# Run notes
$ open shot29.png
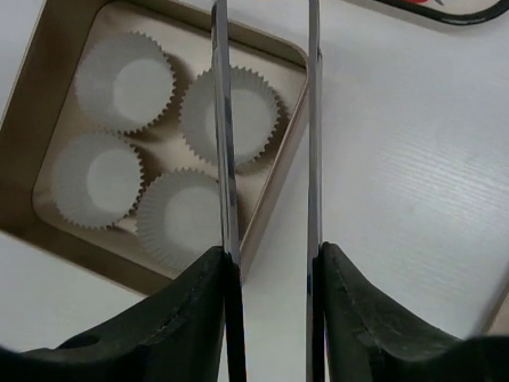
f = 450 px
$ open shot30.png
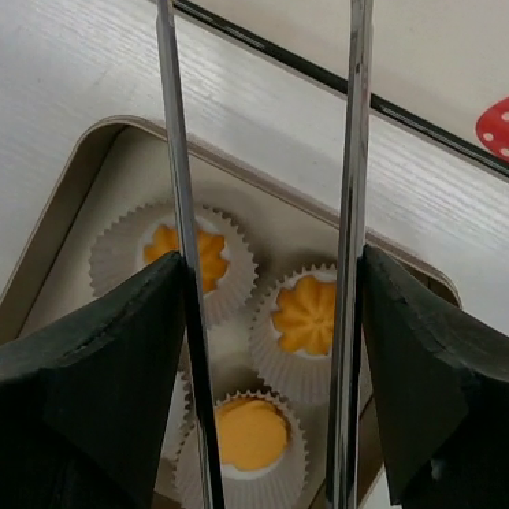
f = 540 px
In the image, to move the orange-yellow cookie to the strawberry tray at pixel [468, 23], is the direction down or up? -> Up.
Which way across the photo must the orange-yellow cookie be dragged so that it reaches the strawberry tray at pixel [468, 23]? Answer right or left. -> Right.
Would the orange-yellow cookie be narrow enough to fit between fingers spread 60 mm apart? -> Yep.
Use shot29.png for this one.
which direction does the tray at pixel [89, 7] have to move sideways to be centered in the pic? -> Right.
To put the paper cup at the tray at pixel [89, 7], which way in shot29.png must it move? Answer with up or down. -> Up.
